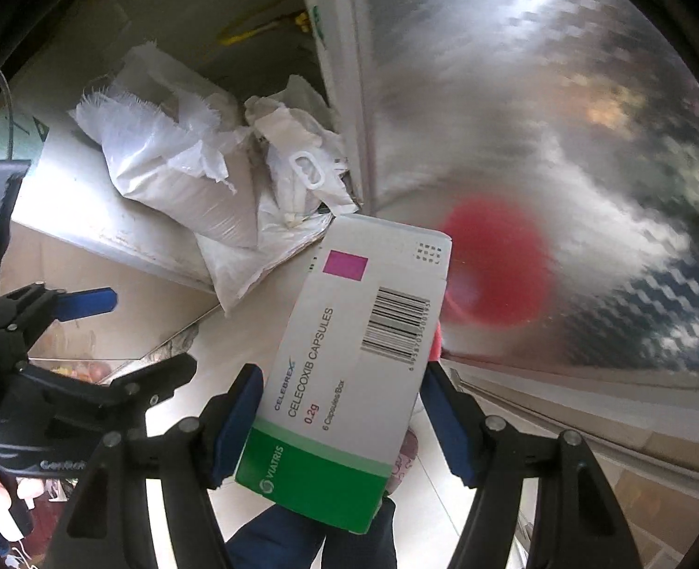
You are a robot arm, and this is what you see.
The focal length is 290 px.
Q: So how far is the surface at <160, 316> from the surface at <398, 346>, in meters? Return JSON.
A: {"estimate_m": 0.592}
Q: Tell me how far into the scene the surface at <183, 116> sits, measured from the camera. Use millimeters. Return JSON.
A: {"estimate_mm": 248}
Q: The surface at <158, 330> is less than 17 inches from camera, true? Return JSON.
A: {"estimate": false}
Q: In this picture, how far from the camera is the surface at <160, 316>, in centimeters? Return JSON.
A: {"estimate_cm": 50.7}
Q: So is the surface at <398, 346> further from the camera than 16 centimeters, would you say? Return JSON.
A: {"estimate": false}
